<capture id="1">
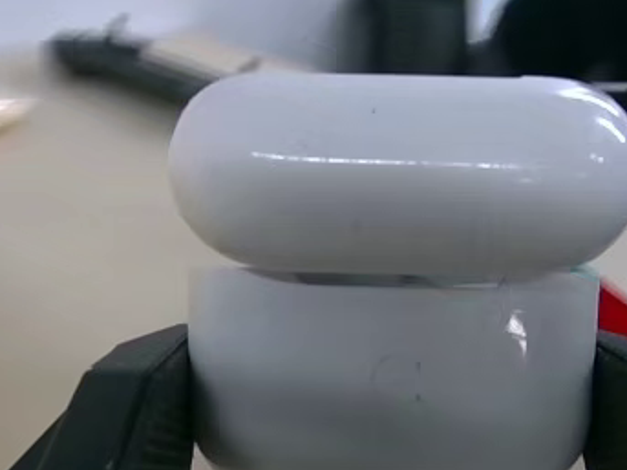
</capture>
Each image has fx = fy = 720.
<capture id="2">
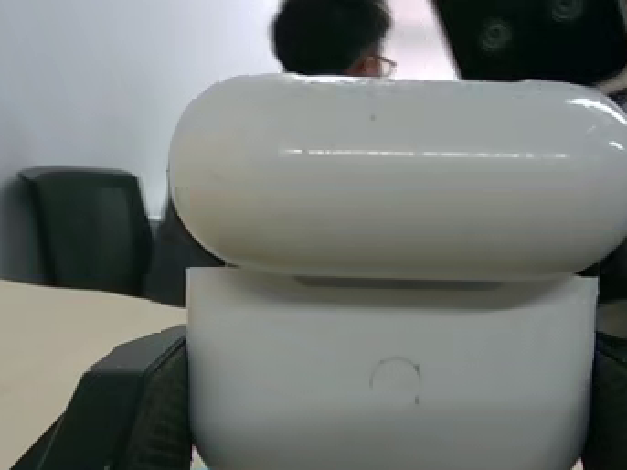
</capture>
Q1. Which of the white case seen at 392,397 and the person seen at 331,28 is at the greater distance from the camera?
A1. The person.

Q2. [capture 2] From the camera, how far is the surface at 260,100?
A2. 8.2 centimetres.

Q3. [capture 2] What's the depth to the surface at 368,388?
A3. 8.2 centimetres.

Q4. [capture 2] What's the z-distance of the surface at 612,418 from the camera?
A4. 8.2 centimetres.

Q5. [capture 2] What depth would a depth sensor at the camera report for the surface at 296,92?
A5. 8.2 centimetres.

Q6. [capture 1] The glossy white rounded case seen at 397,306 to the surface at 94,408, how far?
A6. 3.4 centimetres.

